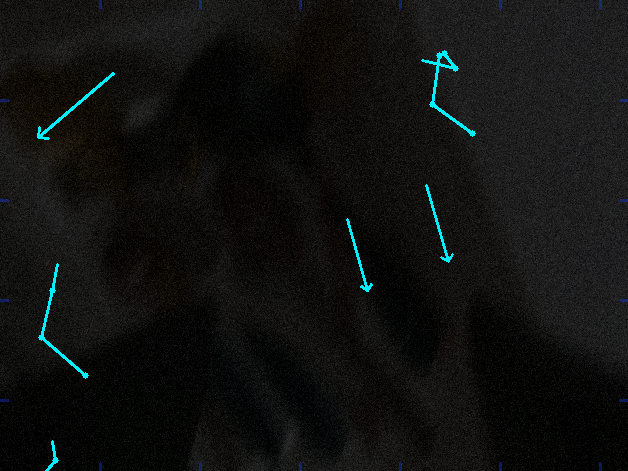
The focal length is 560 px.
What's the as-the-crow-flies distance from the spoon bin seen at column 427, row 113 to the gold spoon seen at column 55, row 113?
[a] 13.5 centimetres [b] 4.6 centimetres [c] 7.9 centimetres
a
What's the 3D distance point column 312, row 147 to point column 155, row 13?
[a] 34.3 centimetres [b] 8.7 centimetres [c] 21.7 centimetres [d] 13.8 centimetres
b
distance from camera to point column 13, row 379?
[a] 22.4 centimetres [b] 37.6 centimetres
a
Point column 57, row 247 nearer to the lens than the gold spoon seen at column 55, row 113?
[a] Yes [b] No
a
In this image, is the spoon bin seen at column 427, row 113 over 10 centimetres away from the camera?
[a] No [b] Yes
b
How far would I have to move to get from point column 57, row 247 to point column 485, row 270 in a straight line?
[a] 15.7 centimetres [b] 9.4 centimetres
a
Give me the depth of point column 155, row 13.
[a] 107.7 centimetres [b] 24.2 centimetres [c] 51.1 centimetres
b
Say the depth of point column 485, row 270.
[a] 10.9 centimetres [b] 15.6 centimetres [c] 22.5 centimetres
c
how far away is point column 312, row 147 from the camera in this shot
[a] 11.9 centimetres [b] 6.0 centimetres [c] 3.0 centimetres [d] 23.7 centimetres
d
